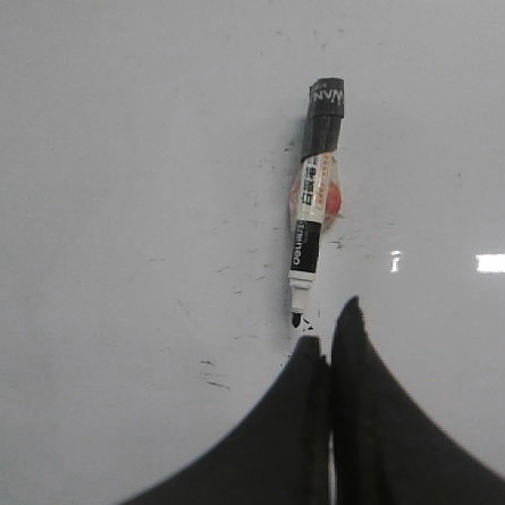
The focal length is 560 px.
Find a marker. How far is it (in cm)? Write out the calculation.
Pixel: (326, 110)
Edge pixels: (296, 326), (329, 79)
Span in the image = sqrt((329 - 296)^2 + (326 - 79)^2) = 249 px
Actual span: about 13.8 cm
Distance = focal length * actual span / span in the image = 560 * 13.8 / 249 = 31.0 cm
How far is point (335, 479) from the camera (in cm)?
11.7
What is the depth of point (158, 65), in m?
0.349
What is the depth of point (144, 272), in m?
0.327
